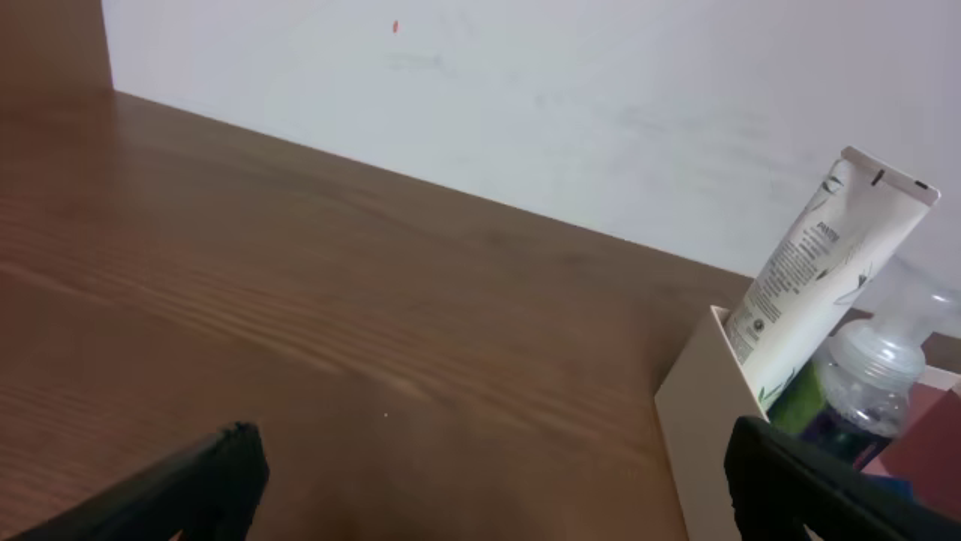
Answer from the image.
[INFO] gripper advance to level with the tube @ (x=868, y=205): 6.6 in
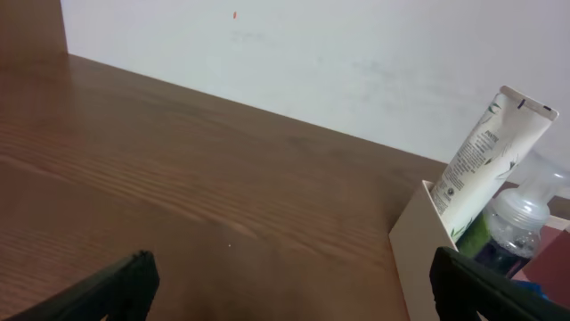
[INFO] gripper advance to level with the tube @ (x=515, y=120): 6.6 in
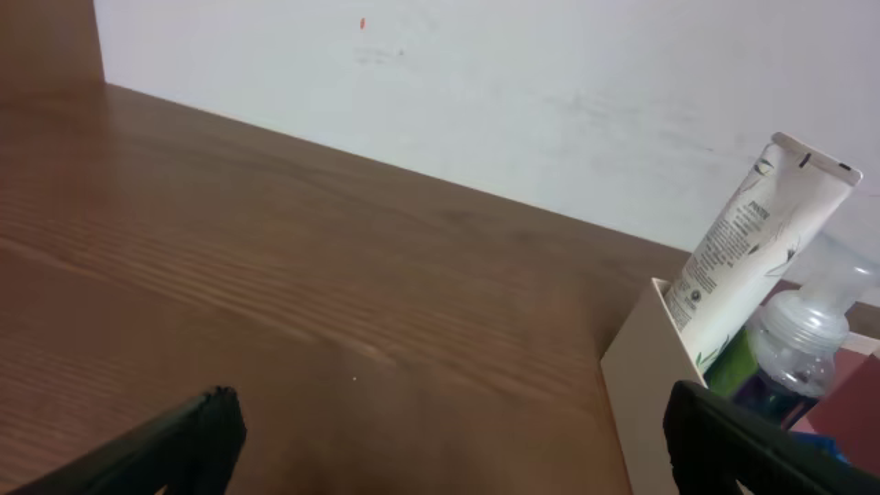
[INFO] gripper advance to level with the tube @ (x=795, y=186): 6.6 in
